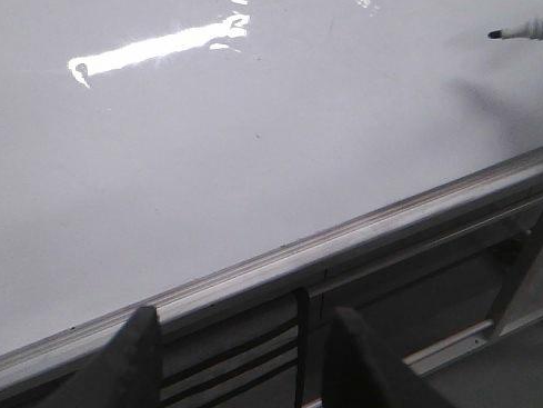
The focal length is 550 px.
### I'd like the distance from the camera to pixel (207, 214). Report lengths in centimeters. Leave out the unit.
33.2

### Need the farther of pixel (431, 92) and pixel (233, 80) from the camera.
pixel (431, 92)

### What's the camera depth reading for pixel (538, 119), in centimeters? Leave out the unit.
40.9

### Quick check: how far is pixel (207, 214) from pixel (301, 377), in centimeters? Leave out the unit.
30.6

### How far is pixel (538, 119) located from pixel (233, 80), in centimeters? Leave out the unit.
23.3

